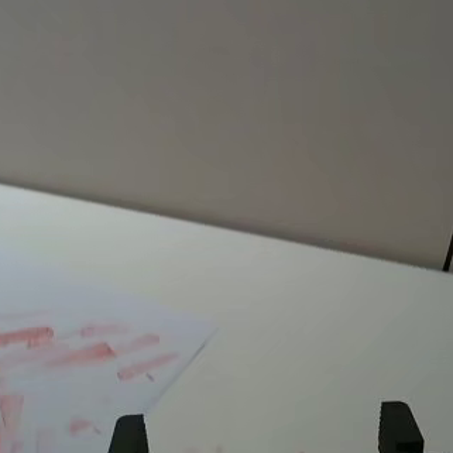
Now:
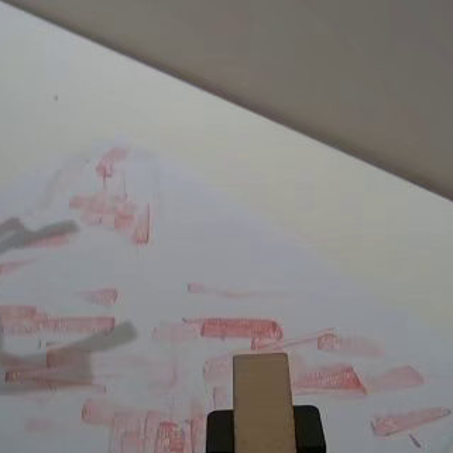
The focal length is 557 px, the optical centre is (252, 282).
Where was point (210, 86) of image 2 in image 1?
[3, 181]
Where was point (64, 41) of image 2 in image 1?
out of view
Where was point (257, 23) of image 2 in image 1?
[22, 126]
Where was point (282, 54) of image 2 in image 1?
[47, 145]
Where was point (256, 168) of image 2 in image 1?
[36, 230]
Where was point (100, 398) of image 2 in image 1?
out of view
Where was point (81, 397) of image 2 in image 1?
out of view
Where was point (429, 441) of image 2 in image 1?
[163, 376]
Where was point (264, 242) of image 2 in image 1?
[40, 277]
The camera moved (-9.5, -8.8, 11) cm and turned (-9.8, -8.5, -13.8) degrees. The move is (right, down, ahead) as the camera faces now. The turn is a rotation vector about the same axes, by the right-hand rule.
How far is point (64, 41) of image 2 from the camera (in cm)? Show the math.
In image 1: out of view, so can't triangulate
Depth ≈ 47.0 cm
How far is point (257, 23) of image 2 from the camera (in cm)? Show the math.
In image 1: (22, 126)
Lens distortion: small
Without the rotation = (22, 126) rotated by (9.8, 8.5, 13.8) degrees = (156, -16)
Shift in x = 156 − 257 = -101 px
Pixels from centre = 156 − 252 = -96 px
Depth = (focal length × move right − pixels from centre × move ahead) ÷ shift = (557 × (-9.5) − (-96) × 11) ÷ (-101) = (-5291.5 − (-1056)) ÷ (-101) = -4235.5 ÷ (-101) = 41.9 cm
